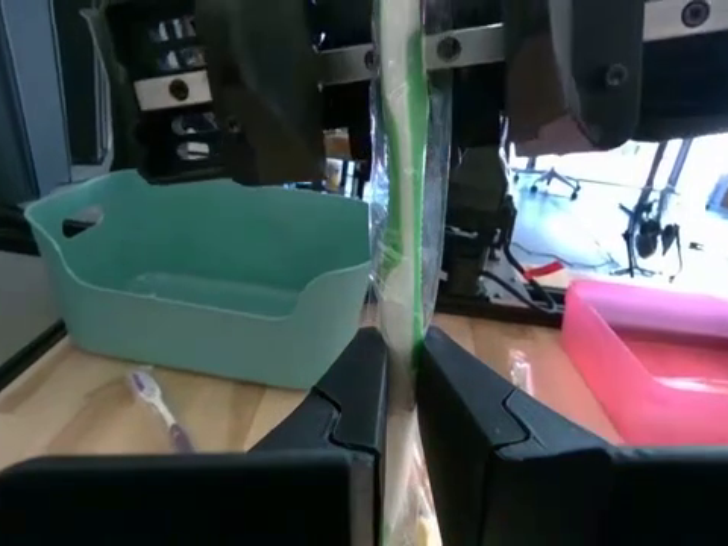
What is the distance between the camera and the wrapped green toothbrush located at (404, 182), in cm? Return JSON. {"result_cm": 10.0}
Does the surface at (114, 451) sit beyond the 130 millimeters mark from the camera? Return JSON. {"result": true}
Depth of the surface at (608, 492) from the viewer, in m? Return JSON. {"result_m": 0.037}
